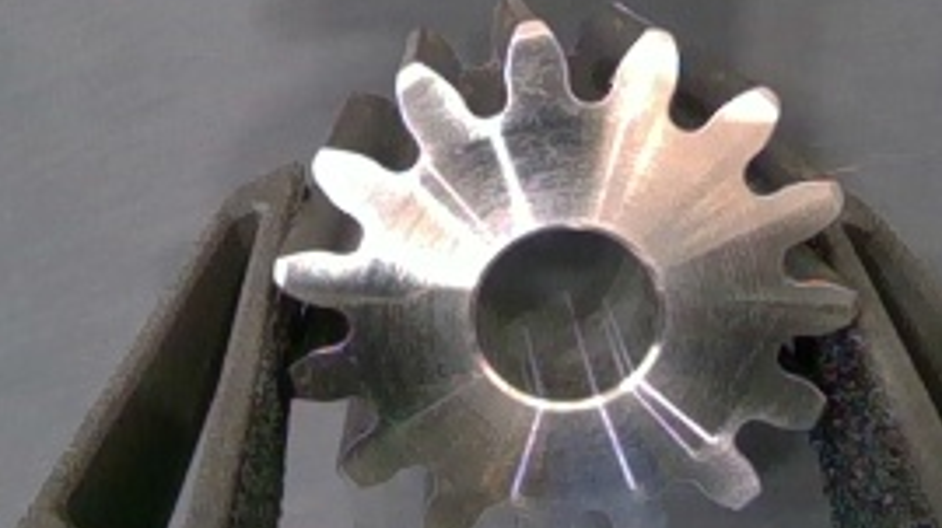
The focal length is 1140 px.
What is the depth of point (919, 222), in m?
0.154
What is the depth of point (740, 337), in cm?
9.7
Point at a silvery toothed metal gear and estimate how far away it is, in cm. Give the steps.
Position in the image: (572, 302)
Edge pixels: (490, 505), (655, 29)
Span in the image = sqrt((655 - 490)^2 + (505 - 29)^2) = 504 px
True span: about 4.4 cm
Distance from the camera = focal length * true span / span in the image = 1140 * 4.4 / 504 = 10.0 cm
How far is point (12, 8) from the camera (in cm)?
14.9
